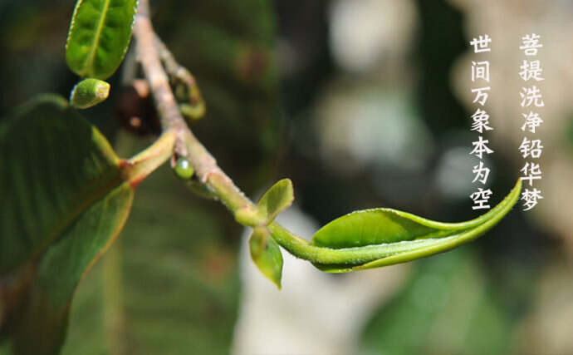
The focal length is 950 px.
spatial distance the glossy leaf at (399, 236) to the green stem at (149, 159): 4.6 cm
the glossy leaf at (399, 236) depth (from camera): 14.7 cm
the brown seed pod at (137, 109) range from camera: 18.9 cm
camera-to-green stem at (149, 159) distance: 16.3 cm
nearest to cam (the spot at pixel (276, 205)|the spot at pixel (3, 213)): the spot at pixel (276, 205)
